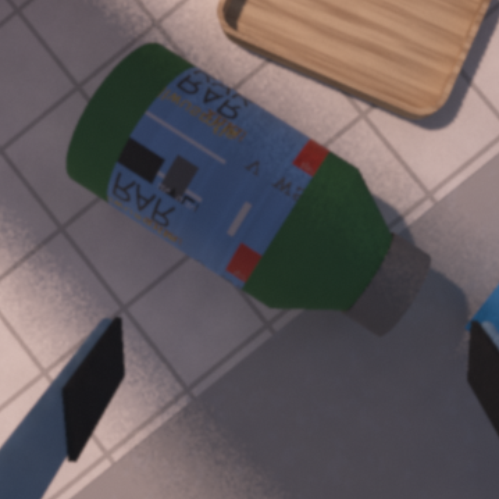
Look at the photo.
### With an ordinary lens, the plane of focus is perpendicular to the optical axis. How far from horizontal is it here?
5°

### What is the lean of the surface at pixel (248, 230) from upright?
73°

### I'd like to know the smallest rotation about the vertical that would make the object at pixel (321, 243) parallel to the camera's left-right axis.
33°

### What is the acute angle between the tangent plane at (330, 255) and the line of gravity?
59°

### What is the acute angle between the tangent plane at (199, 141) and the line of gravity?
77°

